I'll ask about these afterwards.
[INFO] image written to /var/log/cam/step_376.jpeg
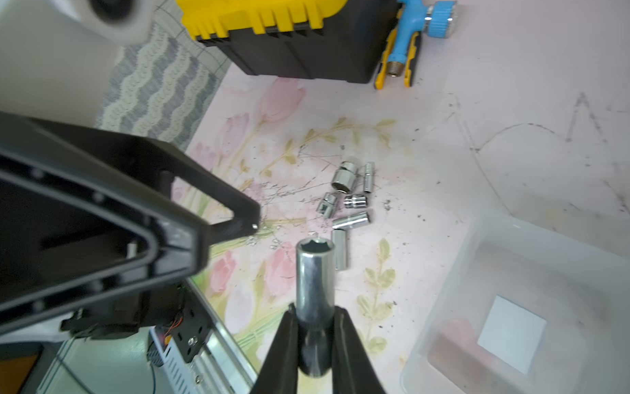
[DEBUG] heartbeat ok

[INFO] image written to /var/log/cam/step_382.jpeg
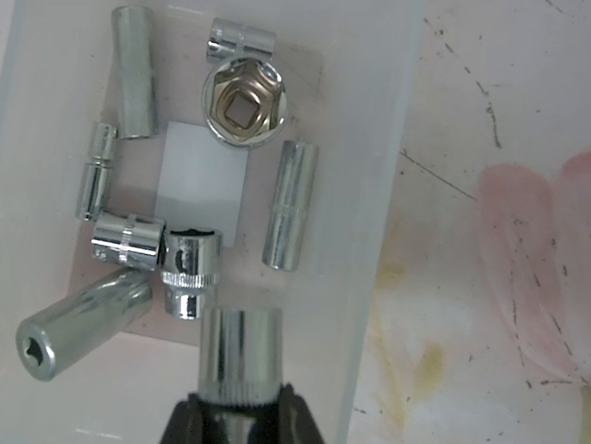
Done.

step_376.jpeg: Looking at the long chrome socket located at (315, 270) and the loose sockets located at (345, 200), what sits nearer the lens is the long chrome socket.
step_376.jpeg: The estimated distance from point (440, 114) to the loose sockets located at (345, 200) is 15.6 centimeters.
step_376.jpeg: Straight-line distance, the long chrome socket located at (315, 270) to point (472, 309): 22.0 centimeters.
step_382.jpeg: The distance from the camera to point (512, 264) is 21.9 centimeters.
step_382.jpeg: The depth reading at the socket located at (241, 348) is 9.4 centimeters.
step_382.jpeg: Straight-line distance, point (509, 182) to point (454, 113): 3.8 centimeters.
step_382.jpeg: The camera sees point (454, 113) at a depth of 20.7 centimeters.
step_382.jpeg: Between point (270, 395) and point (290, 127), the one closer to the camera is point (270, 395).
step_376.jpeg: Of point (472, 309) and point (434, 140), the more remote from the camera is point (434, 140).
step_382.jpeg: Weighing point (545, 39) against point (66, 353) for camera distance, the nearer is point (66, 353).
